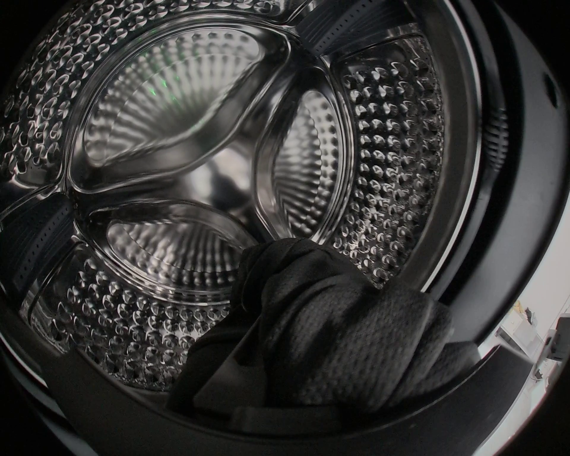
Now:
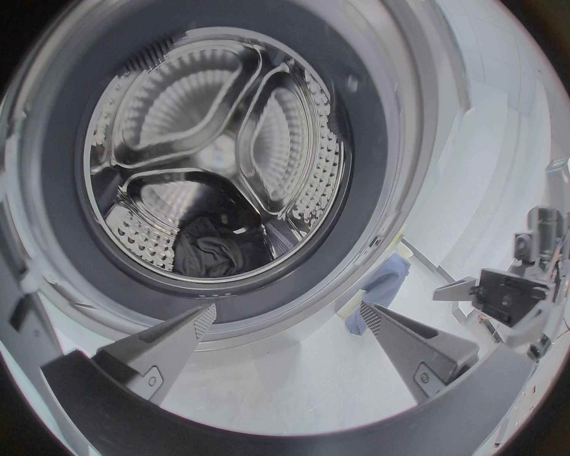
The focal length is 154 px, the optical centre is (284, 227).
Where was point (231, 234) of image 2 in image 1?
hidden
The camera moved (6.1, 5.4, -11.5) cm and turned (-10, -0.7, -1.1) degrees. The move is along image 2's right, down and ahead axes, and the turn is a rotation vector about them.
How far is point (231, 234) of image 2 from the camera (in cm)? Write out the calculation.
Same point in image 1: hidden, so can't triangulate
Estimated depth: about 39.9 cm
